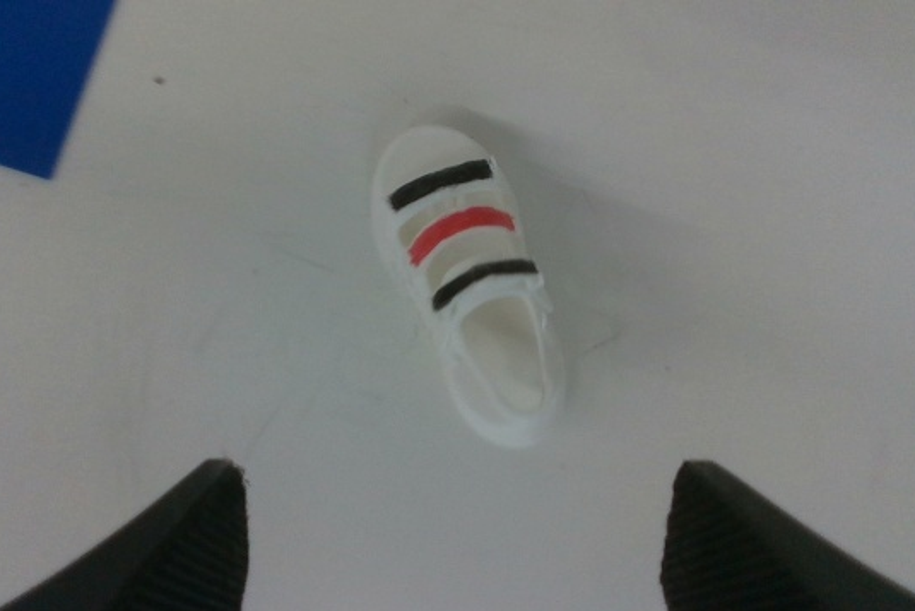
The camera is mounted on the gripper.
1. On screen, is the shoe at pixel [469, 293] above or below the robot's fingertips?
above
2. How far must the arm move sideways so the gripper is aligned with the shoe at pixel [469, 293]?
right by 1.0 centimeters
